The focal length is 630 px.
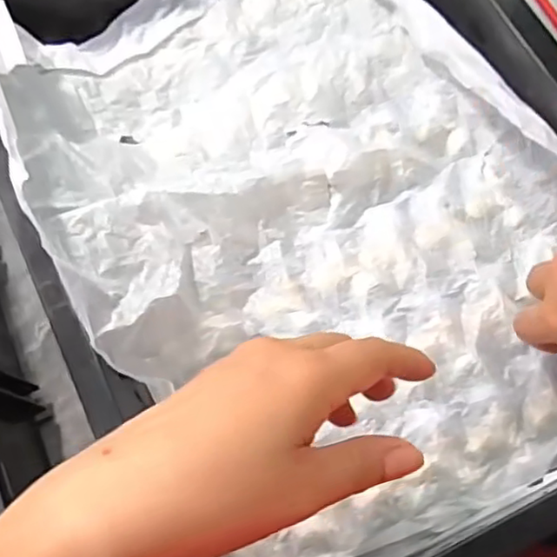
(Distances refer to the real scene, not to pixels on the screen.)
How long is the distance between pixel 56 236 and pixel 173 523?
8.40 inches

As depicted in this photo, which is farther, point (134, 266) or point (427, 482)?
point (134, 266)

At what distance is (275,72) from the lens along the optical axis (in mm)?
434

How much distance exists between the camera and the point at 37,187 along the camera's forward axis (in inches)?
14.49

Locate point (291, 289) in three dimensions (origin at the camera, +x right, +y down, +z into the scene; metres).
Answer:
(0.010, 0.009, 0.384)

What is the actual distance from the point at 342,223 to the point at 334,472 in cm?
20.5

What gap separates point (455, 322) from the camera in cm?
35.5

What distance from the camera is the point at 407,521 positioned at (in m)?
0.318

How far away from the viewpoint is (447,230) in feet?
1.232

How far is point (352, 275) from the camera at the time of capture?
37.6 centimetres

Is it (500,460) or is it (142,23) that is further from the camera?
(142,23)

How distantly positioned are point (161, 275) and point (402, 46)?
0.219 m

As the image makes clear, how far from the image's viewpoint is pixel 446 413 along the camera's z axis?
1.093ft

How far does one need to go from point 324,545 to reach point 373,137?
0.248 meters

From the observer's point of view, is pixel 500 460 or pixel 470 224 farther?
pixel 470 224

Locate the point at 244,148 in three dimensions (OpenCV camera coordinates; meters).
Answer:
(-0.018, -0.078, 0.418)

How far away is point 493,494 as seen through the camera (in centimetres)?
31.5

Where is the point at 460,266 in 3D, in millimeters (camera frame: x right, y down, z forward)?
(110, -6, 365)

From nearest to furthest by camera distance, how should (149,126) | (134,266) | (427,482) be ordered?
(427,482) < (134,266) < (149,126)

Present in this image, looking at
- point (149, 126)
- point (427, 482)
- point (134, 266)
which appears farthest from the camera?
point (149, 126)

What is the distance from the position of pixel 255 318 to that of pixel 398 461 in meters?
0.168

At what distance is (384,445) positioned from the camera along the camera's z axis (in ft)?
0.738

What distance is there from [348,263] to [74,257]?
0.151 metres
